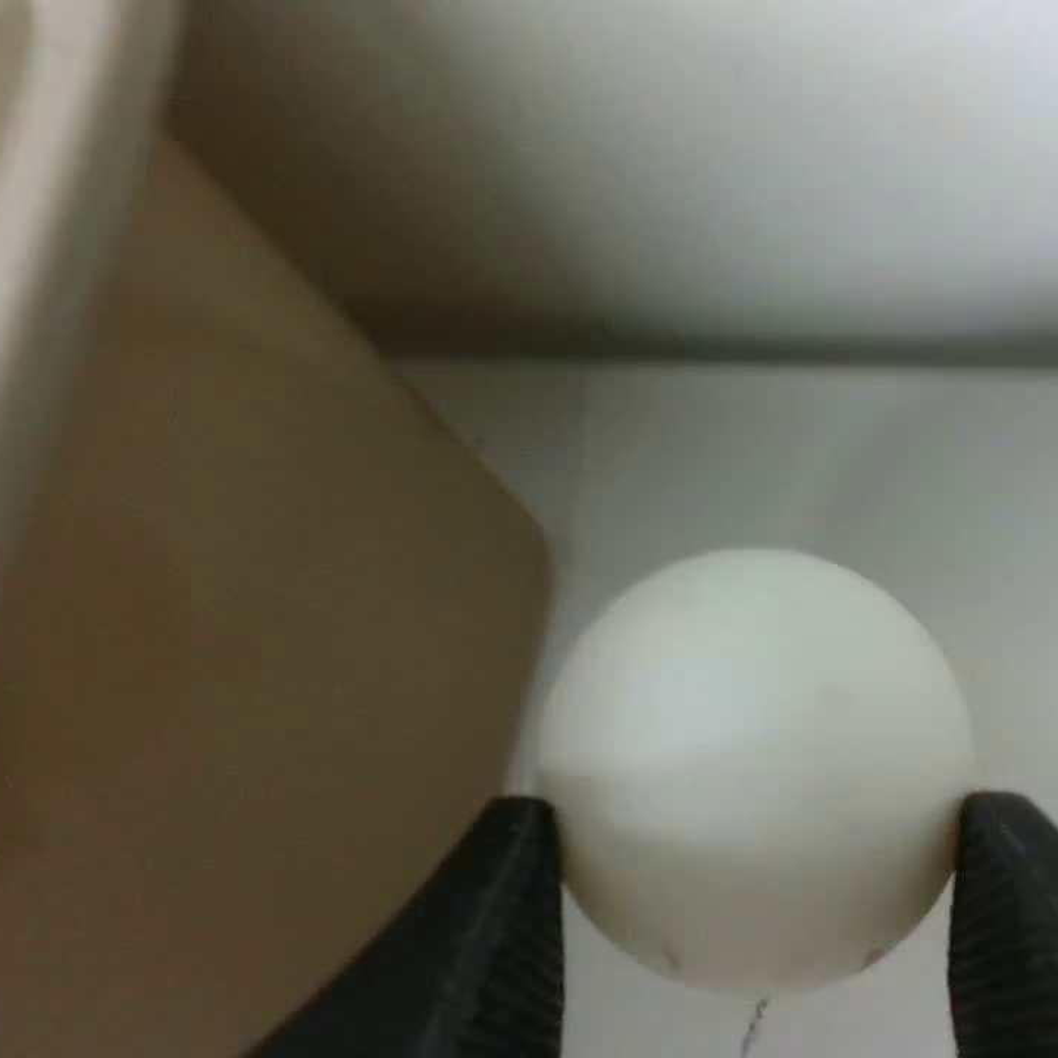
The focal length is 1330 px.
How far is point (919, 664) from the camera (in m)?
0.12
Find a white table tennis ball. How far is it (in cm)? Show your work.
Pixel: (753, 776)
Opposite edges: (696, 557), (819, 983)
Span in the image = √((819 − 696)² + (983 − 557)²) = 443 px
Real span ≈ 3.9 cm
Depth = focal length × real span / span in the image = 1330 × 3.9 / 443 = 11.7 cm
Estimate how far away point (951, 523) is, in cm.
15.3
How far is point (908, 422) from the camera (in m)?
0.16
